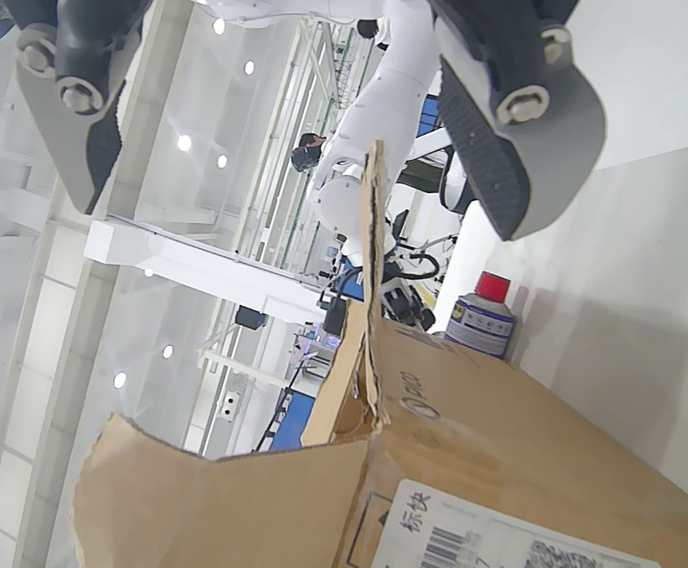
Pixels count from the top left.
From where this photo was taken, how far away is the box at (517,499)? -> Approximately 170 millimetres.
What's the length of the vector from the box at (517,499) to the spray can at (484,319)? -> Approximately 316 millimetres.
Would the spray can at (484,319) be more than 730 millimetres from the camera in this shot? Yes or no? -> No.
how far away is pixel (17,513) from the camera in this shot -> Approximately 4873 millimetres.
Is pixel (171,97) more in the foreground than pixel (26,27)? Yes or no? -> No.
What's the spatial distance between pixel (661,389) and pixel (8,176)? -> Approximately 5967 millimetres.
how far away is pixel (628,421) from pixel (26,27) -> Approximately 336 millimetres.
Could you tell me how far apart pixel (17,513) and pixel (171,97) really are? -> Approximately 6008 millimetres.
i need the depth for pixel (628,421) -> Approximately 268 millimetres.
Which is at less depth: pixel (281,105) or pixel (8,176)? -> Pixel (8,176).
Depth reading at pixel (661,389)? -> Approximately 249 millimetres.
